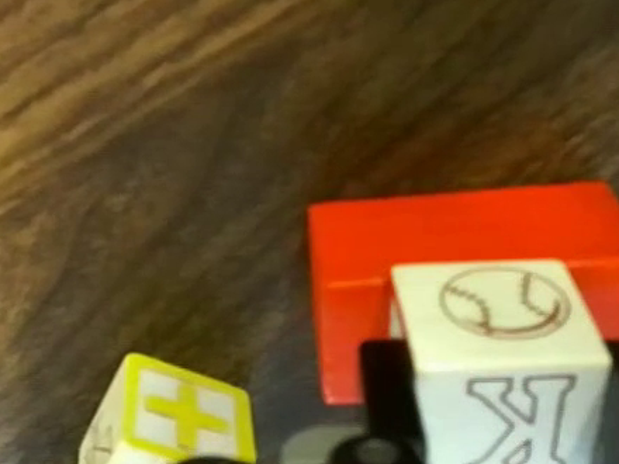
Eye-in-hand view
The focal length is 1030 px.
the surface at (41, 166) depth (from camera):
7.7 inches
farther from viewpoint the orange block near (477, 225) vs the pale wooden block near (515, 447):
the orange block
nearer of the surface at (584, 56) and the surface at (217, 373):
the surface at (584, 56)
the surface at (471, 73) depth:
7.6 inches
